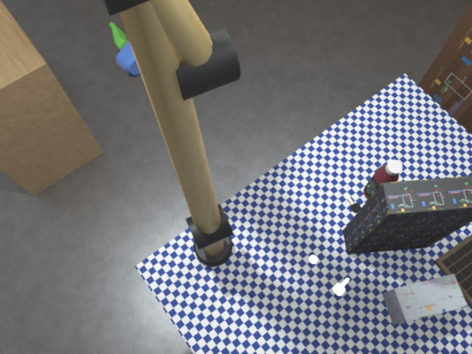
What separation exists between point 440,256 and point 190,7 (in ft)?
2.671

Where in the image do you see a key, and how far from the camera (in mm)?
[340,287], 951 mm

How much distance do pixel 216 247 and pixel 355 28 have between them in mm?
1580

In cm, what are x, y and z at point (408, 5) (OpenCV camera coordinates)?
(83.2, -82.9, 213.1)

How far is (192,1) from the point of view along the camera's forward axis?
2.140 metres

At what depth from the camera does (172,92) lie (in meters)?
0.485

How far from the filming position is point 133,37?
42.3cm

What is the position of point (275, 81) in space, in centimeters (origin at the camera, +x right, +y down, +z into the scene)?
(17.6, -42.5, 196.4)

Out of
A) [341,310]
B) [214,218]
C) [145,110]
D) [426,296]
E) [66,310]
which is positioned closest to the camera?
[214,218]

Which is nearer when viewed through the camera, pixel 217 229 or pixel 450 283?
pixel 217 229

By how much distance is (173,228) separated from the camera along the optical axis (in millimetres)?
1706

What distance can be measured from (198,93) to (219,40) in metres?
0.062

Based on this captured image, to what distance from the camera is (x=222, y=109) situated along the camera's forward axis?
1.908 m

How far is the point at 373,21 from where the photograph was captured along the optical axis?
2094 millimetres

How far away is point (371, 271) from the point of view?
3.175ft

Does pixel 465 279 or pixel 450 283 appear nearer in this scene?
pixel 450 283

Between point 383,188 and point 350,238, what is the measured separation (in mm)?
241

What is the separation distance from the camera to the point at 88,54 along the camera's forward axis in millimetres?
2020
